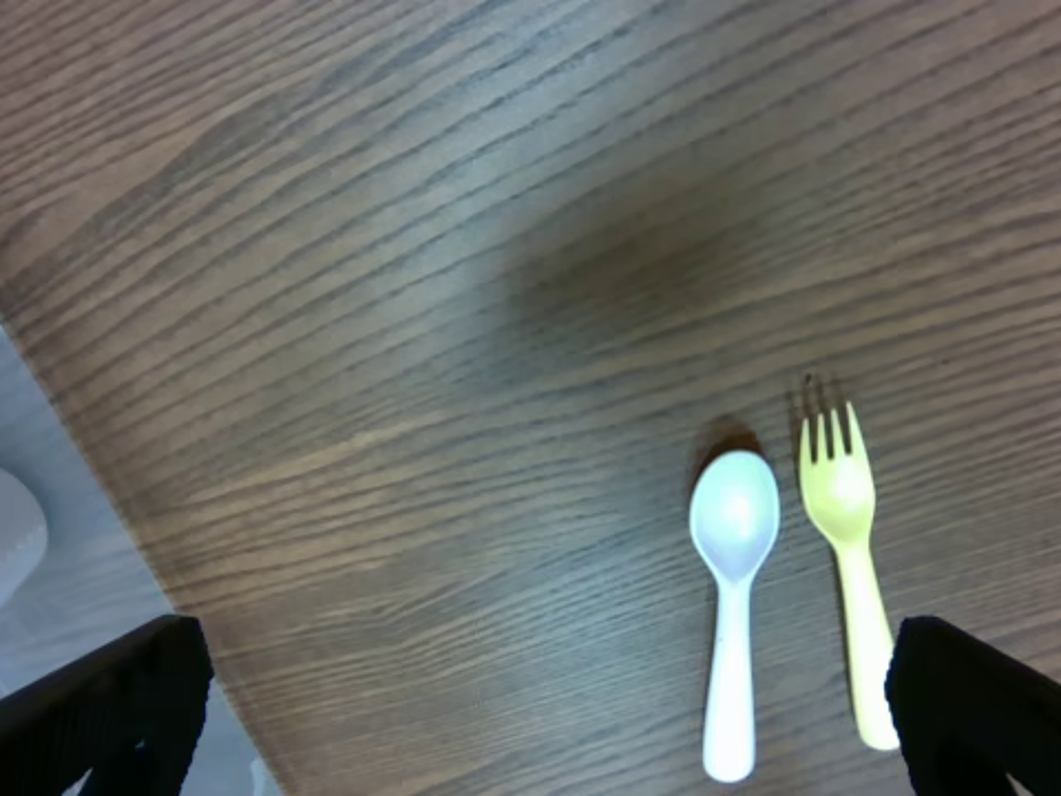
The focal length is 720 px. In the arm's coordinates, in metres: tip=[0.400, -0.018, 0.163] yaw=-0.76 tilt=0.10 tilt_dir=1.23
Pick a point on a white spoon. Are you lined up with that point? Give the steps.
White spoon: at (737, 494)
Spot straight below the gripper: (559, 334)
Error right in the image ≈ 0.065 m
Error up in the image ≈ -0.055 m
Image right, in the arm's axes = (cos(yaw), sin(yaw)) = (cos(-0.76), sin(-0.76)) = (0.725, -0.689)
Image up, in the arm's axes = (-sin(yaw), cos(yaw)) = (0.689, 0.725)
Move = error right × image right + error up × image up = 0.065 × (0.725, -0.689) + (-0.055) × (0.689, 0.725) = (0.009, -0.085) m
Target = tip + move = (0.400, -0.018) + (0.009, -0.085) = (0.409, -0.103) m
Distance to move = √(0.009² + (-0.085)²) = 0.085 m
Lined up (within 0.02 m)? 0.085 ≥ 0.02, so no
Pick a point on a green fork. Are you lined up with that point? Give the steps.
Green fork: at (836, 476)
Spot straight below the gripper: (559, 334)
Error right in the image ≈ 0.101 m
Error up in the image ≈ -0.048 m
Image right, in the arm's axes = (cos(yaw), sin(yaw)) = (cos(-0.76), sin(-0.76)) = (0.725, -0.689)
Image up, in the arm's axes = (-sin(yaw), cos(yaw)) = (0.689, 0.725)
Move = error right × image right + error up × image up = 0.101 × (0.725, -0.689) + (-0.048) × (0.689, 0.725) = (0.040, -0.104) m
Target = tip + move = (0.400, -0.018) + (0.040, -0.104) = (0.440, -0.122) m
Distance to move = √(0.040² + (-0.104)²) = 0.111 m
Lined up (within 0.02 m)? 0.111 ≥ 0.02, so no
